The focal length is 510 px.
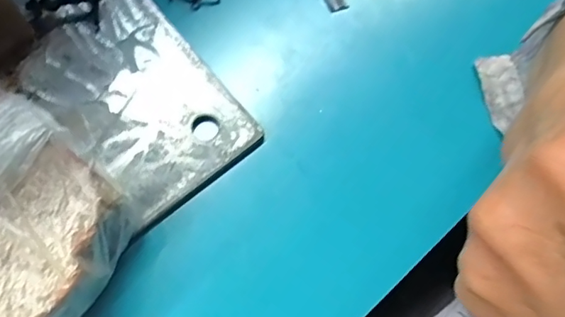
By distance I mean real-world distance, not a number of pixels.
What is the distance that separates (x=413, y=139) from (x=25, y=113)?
0.797 feet

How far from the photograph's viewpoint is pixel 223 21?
0.371m

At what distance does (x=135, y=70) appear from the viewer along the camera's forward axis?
13.80 inches

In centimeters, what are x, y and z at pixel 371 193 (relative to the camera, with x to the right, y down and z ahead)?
(5.8, 2.4, 34.3)

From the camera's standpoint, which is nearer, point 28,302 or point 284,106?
point 28,302

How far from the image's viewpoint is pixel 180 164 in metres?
0.328

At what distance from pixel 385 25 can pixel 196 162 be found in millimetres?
167

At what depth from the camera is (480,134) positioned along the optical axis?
352mm

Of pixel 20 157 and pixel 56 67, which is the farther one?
pixel 56 67

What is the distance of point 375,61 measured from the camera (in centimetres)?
37.1

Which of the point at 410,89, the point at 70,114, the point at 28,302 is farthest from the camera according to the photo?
the point at 410,89

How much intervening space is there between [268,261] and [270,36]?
0.157 metres

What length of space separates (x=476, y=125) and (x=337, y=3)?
0.129 metres

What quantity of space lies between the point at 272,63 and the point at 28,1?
0.176 meters

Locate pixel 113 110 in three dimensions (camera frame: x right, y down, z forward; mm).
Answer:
(-114, -32, 340)

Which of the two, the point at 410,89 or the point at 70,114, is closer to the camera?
the point at 70,114

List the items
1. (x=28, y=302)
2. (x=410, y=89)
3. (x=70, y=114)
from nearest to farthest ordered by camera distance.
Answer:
(x=28, y=302) < (x=70, y=114) < (x=410, y=89)

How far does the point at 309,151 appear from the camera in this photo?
348 mm

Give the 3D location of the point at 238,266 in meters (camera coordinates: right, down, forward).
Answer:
(-0.030, 0.072, 0.335)

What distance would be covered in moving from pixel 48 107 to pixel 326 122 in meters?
0.188

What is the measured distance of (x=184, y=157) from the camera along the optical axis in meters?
0.329

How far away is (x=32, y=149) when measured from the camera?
26.4 cm

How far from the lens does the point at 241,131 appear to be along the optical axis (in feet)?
1.108
